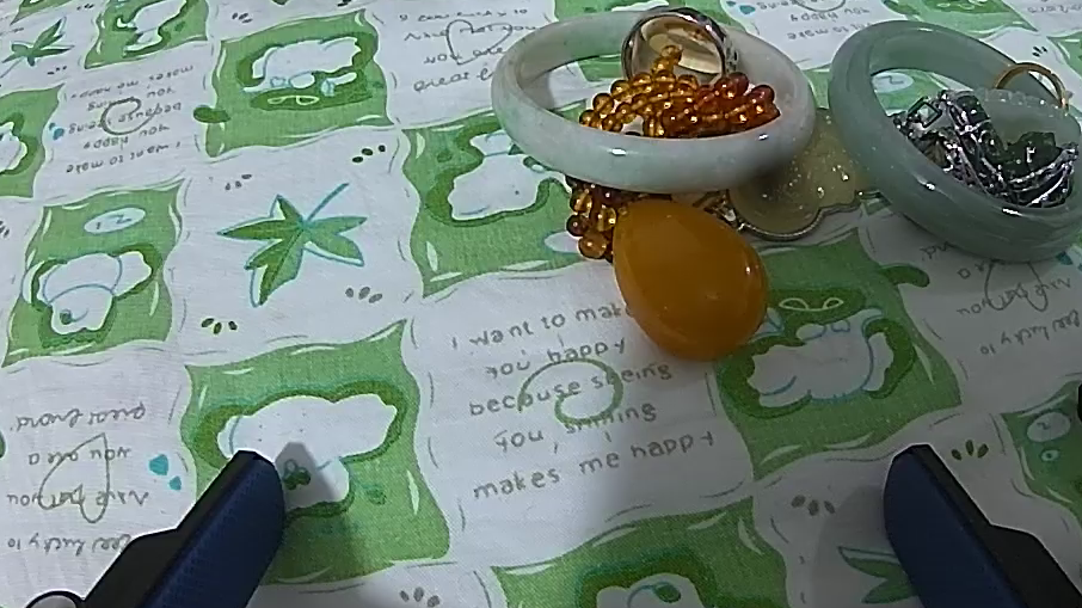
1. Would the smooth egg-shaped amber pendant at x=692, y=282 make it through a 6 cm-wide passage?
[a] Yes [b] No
a
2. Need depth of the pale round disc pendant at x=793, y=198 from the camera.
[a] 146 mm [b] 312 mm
a
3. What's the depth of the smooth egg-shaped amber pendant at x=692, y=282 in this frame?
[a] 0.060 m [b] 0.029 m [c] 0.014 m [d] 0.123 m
d
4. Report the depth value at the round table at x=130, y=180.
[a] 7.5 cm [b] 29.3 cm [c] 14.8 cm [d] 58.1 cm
c
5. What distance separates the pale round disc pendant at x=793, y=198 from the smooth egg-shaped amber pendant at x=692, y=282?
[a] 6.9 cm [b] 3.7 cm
b
